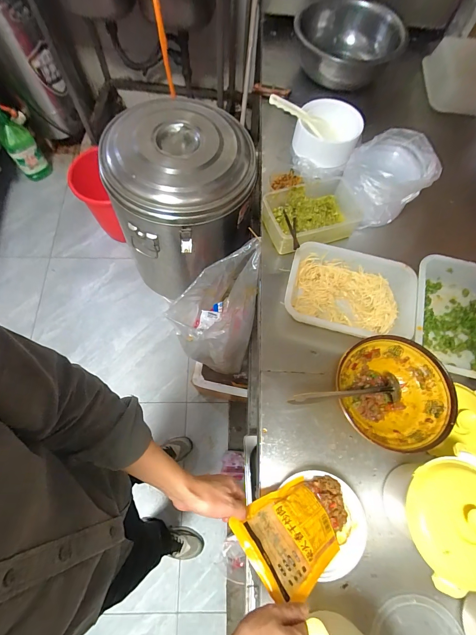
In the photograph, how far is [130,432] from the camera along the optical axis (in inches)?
13.92

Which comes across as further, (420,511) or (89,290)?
(89,290)

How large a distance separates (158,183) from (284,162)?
15.66 inches

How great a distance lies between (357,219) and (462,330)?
0.370 m

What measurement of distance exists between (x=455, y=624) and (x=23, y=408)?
2.518ft

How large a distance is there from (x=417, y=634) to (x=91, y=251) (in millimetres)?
1916

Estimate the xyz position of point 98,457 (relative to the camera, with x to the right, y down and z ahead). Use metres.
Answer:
(-0.177, 0.178, 0.340)

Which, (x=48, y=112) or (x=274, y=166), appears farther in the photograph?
(x=48, y=112)

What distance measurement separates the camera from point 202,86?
2.017 metres

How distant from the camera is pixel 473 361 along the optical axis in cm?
68.0

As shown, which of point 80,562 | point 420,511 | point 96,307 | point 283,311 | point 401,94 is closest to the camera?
point 80,562

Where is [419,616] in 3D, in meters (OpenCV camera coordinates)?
(0.323, 0.538, 0.471)

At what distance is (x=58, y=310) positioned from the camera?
1.489 meters

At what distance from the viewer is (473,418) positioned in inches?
23.37

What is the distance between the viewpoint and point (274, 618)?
1.062 feet

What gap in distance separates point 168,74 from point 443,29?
121.9 centimetres

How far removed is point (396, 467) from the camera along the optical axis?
22.77 inches

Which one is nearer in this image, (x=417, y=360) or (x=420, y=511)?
(x=420, y=511)

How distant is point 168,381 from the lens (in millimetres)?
1367

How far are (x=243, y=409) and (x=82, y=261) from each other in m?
1.228

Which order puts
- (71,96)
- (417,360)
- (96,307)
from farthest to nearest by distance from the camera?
(71,96) > (96,307) > (417,360)

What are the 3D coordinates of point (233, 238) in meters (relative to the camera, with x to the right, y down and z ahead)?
(-0.018, -0.253, 0.976)

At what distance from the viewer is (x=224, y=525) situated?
1119mm
